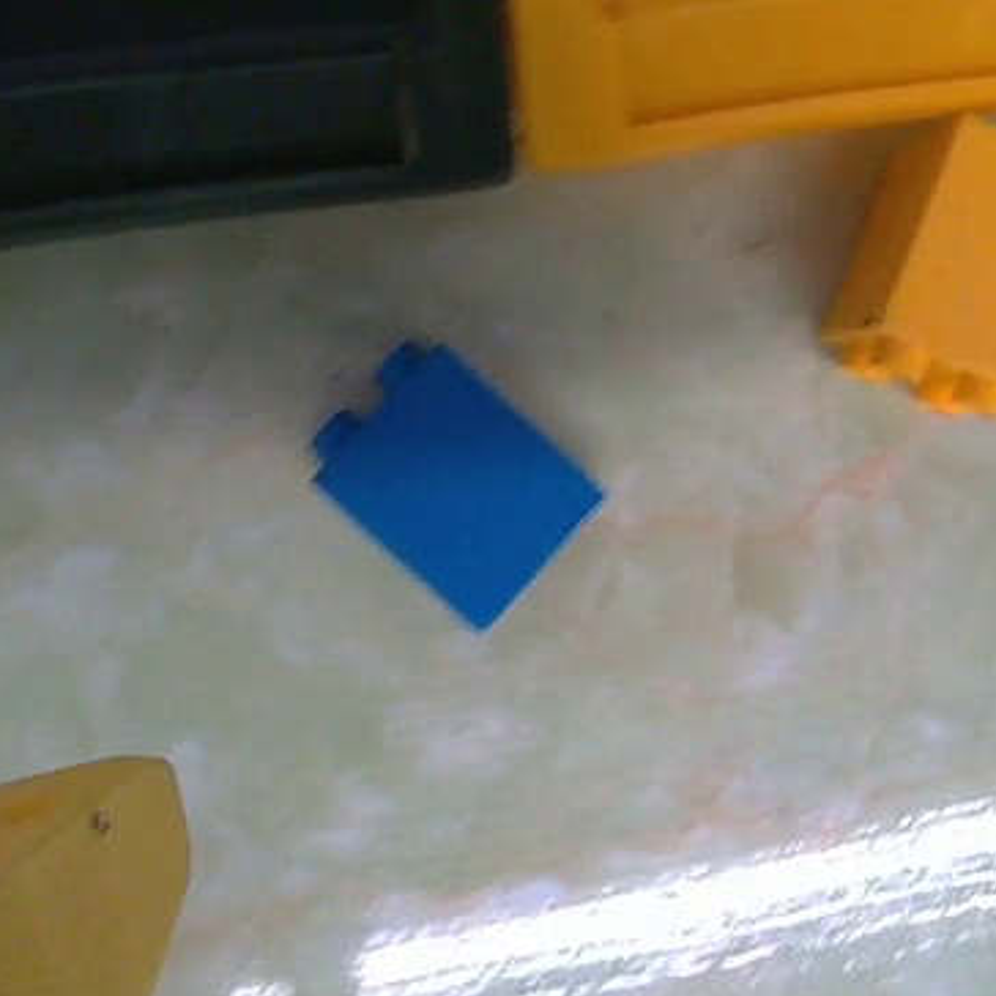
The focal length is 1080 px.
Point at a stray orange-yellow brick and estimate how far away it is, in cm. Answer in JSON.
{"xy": [972, 272], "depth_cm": 17.4}
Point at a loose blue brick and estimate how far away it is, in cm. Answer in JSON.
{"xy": [452, 485], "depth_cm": 17.9}
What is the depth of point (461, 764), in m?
0.19
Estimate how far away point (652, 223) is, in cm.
19.8
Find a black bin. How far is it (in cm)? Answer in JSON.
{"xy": [102, 138], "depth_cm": 14.8}
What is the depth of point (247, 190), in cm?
15.8
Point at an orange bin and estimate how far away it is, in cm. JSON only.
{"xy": [898, 17], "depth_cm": 16.1}
